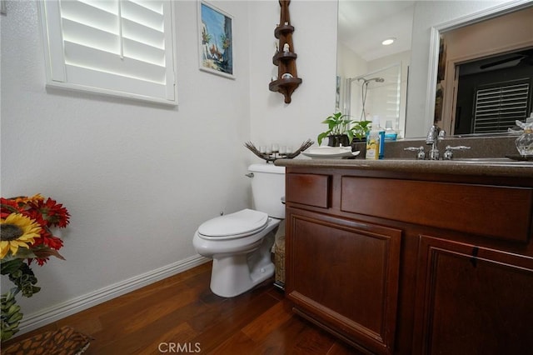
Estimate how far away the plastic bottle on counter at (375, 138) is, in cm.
115.7
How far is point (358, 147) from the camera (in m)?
1.31
